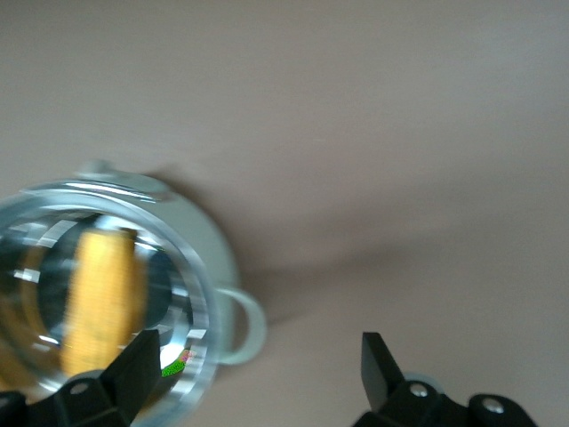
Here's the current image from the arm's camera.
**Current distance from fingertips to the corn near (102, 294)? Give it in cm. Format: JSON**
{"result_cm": 23.2}

